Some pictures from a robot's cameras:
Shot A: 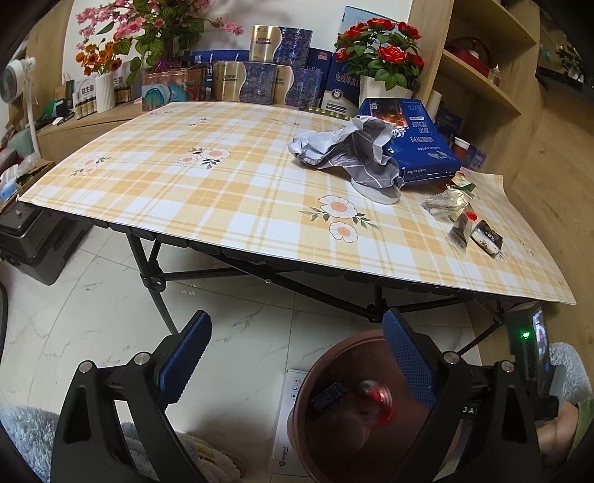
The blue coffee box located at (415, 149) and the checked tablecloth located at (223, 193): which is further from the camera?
The blue coffee box.
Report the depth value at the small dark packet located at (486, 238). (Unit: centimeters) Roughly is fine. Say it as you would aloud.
Twenty-two centimetres.
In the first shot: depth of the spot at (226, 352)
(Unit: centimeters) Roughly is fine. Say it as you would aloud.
Fifty-five centimetres.
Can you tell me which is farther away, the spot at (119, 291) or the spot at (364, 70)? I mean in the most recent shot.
The spot at (119, 291).
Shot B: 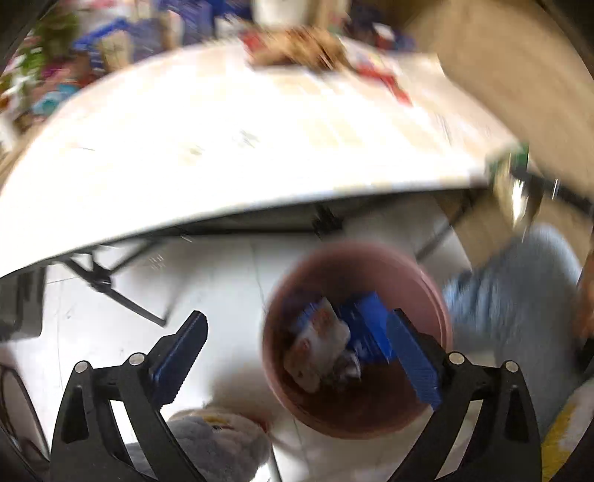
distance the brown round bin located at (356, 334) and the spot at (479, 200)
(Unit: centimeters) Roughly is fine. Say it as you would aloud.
Sixty-nine centimetres.
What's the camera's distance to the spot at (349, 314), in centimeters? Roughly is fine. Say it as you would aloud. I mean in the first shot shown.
Seventy-one centimetres.
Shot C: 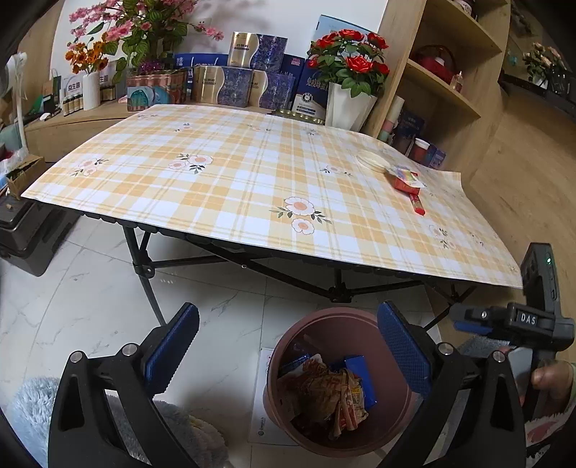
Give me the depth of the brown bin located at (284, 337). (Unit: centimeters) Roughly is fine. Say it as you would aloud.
Thirty-one centimetres.
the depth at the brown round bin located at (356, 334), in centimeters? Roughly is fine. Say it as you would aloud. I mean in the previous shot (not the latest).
Forty-two centimetres.
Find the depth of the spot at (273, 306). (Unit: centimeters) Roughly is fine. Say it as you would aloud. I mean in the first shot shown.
Sixty-eight centimetres.
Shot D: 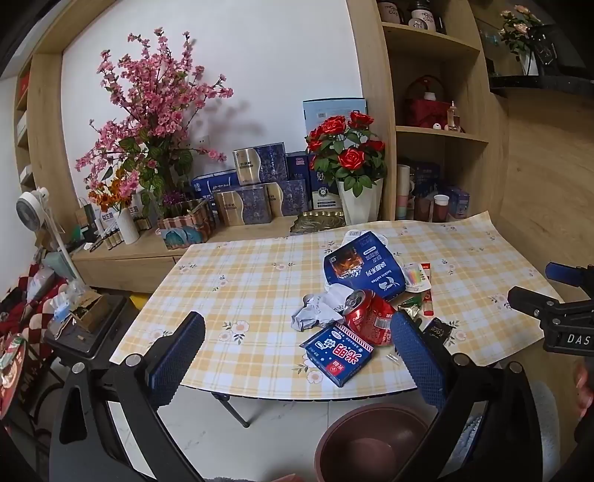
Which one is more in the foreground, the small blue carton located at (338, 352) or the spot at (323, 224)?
The small blue carton located at (338, 352).
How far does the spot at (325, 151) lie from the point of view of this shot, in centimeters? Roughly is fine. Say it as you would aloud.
Sixty-eight centimetres.
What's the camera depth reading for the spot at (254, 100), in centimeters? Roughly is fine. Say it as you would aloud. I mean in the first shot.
Seventy-one centimetres.
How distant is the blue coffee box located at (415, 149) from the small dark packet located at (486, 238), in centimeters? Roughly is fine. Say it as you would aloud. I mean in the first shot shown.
Seventeen centimetres.
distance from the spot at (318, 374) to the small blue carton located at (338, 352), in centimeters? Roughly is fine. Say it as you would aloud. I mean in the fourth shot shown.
Six centimetres.
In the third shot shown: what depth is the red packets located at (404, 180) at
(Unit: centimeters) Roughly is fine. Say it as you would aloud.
Forty centimetres.
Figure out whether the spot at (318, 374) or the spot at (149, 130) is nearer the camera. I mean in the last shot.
The spot at (318, 374).
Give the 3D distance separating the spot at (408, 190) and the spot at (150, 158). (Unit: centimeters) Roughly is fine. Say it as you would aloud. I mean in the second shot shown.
Twenty-one centimetres.
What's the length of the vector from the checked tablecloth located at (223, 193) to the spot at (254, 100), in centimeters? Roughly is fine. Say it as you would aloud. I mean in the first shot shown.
Seventy centimetres.
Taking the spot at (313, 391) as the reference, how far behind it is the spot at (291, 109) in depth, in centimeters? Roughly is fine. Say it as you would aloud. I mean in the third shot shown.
Fifty-two centimetres.
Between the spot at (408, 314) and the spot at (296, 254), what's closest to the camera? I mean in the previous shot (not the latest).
The spot at (296, 254).
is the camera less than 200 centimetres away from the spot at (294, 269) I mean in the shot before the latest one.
Yes.
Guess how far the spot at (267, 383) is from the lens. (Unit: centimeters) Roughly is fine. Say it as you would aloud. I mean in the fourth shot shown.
Thirty-three centimetres.
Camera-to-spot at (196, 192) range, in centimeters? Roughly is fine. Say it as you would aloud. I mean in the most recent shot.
One hundred five centimetres.
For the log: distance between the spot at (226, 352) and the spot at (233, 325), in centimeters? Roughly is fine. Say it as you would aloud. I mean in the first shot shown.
Nine centimetres.
